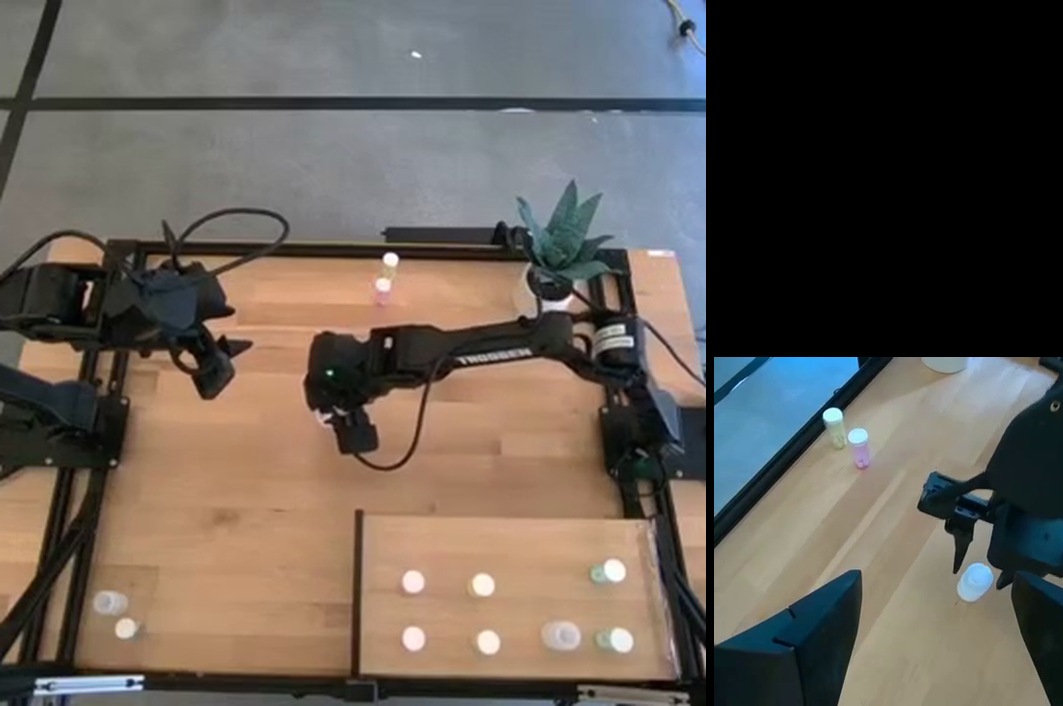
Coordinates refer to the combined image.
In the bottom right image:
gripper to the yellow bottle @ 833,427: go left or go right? Should be left.
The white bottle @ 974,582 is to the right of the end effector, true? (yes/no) yes
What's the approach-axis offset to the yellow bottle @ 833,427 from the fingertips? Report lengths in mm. The yellow bottle @ 833,427: 388 mm.
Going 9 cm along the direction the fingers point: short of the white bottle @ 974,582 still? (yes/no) yes
